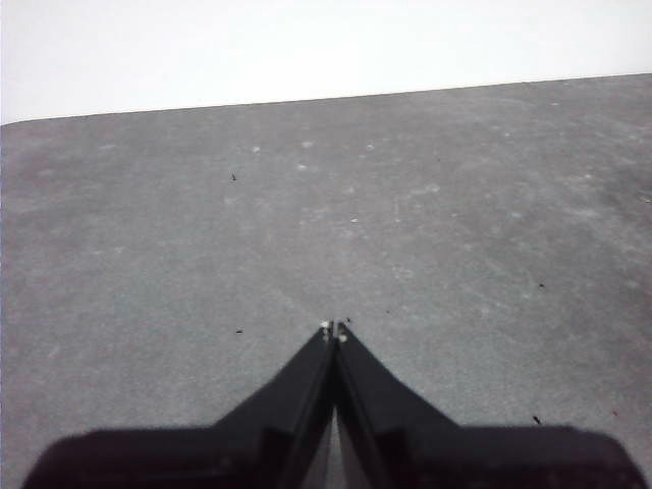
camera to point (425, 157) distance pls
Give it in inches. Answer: 21.6 in.
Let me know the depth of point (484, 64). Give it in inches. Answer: 30.9 in.
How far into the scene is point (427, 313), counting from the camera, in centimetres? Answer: 31.8 cm.
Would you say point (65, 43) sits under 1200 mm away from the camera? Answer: Yes.
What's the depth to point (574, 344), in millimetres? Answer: 292 mm.
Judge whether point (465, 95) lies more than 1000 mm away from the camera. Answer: No.
